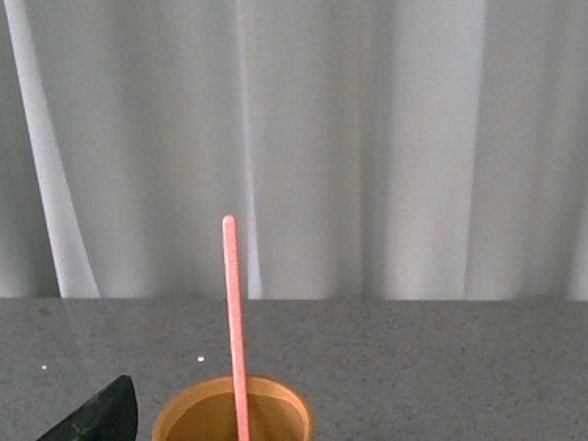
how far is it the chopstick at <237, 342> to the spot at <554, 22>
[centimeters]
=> 38.1cm
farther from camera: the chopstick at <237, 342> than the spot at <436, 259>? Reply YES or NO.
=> NO
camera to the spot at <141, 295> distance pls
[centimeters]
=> 67.3cm
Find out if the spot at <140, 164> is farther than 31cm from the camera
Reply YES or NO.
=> YES
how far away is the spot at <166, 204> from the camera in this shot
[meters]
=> 0.641m
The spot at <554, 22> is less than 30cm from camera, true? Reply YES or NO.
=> NO
